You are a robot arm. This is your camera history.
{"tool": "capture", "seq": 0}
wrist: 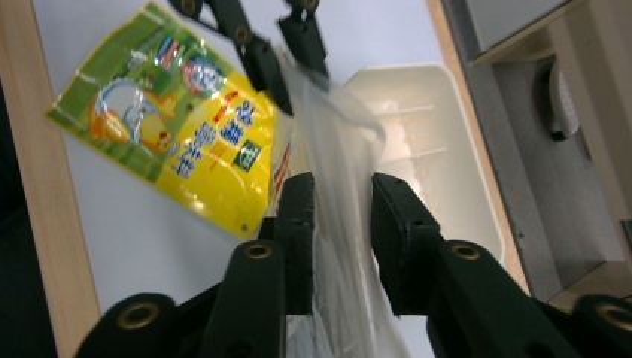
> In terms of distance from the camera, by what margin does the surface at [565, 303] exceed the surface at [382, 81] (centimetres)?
102 cm
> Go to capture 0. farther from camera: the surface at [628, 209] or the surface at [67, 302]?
The surface at [628, 209]
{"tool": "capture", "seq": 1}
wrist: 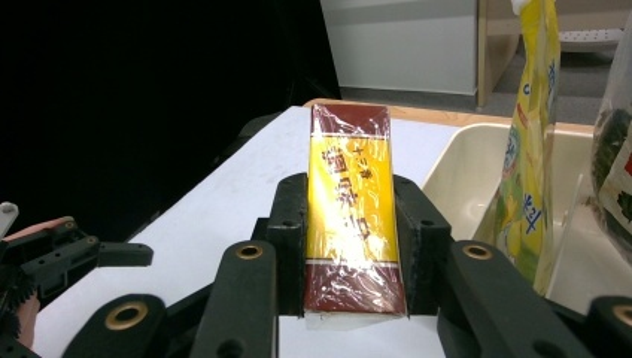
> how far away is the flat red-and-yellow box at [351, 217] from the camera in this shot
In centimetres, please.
9 cm
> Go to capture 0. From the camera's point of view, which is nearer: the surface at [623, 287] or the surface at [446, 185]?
The surface at [446, 185]
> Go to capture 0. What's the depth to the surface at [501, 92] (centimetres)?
157 cm
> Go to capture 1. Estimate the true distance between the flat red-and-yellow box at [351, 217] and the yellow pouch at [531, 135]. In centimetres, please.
13 cm
